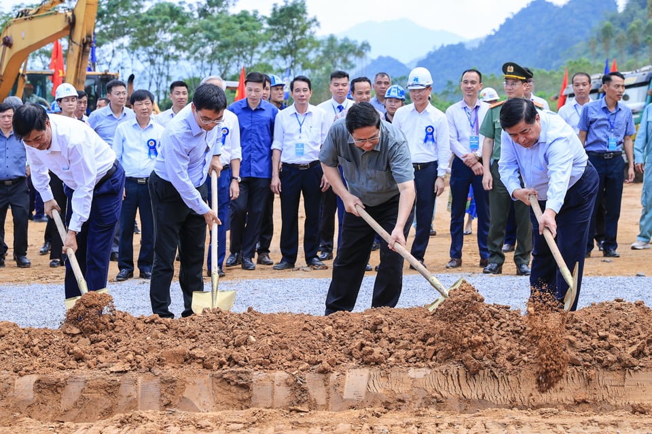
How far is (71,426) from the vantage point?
388 cm

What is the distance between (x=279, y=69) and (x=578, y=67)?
23.5 meters

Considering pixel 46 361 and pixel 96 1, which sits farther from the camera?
pixel 96 1

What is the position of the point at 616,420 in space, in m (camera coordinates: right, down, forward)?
(1.50, 1.05, 3.71)

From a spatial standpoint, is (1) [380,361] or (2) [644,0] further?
(2) [644,0]

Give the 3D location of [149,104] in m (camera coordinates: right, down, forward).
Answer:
(-1.86, -1.19, 7.53)

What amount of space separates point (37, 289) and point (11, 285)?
51cm

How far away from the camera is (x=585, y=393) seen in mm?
4137

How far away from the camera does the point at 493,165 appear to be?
7.52 metres

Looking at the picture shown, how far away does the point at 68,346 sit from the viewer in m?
4.54

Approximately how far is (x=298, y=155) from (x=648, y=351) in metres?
4.68

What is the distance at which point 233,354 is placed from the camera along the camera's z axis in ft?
14.2

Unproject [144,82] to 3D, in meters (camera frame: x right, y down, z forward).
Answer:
(-7.90, -5.86, 31.17)

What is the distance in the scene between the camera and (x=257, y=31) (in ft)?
96.7

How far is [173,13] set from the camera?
29.5 metres

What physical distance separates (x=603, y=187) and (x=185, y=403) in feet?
20.0

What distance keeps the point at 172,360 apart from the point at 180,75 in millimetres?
27563

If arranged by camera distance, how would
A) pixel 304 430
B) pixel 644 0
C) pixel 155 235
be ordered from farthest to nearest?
pixel 644 0, pixel 155 235, pixel 304 430

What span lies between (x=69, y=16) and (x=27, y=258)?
535 centimetres

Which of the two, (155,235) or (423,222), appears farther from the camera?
(423,222)

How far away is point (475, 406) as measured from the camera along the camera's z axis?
414 centimetres

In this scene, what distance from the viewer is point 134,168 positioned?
753 cm

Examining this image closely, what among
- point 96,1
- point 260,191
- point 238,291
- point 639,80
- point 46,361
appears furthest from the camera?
point 639,80
